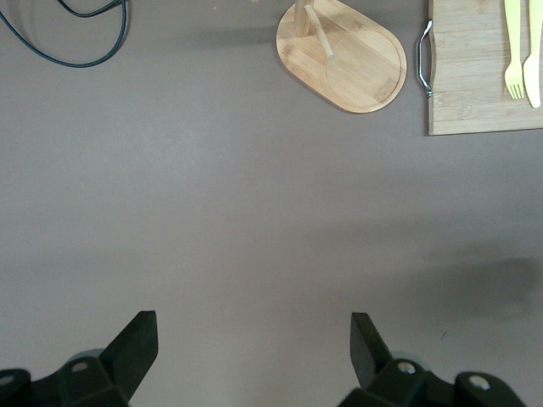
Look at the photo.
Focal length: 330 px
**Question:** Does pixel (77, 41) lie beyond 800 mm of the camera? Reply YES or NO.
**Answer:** NO.

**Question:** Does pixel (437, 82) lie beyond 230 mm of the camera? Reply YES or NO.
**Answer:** YES.

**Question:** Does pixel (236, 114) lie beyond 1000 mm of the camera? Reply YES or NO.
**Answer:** NO.

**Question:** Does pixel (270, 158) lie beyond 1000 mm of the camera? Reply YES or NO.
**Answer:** NO.

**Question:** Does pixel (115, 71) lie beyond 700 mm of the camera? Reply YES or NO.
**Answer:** NO.

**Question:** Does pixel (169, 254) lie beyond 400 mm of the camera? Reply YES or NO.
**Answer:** YES.

